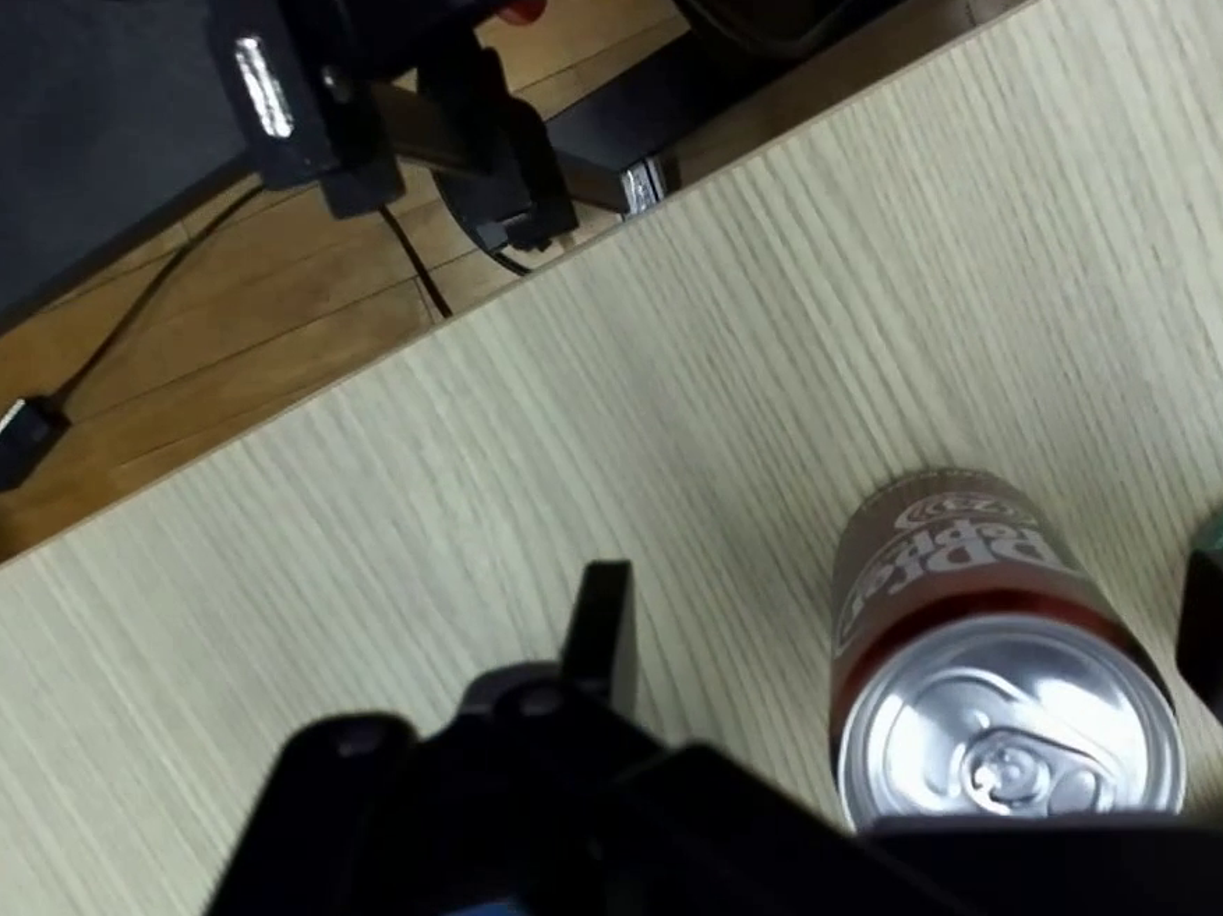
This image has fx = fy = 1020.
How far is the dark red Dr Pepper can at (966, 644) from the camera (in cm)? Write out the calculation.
Actual size ≈ 4.9 cm
Endpoints: (832, 651), (1134, 636)
Size in the image = √((1134 − 832)² + (651 − 636)²) = 302 px
Distance = focal length × actual size / size in the image = 1020 × 4.9 / 302 = 16.5 cm
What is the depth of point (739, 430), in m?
0.265
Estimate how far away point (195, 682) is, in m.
0.302
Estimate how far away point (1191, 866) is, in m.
0.092
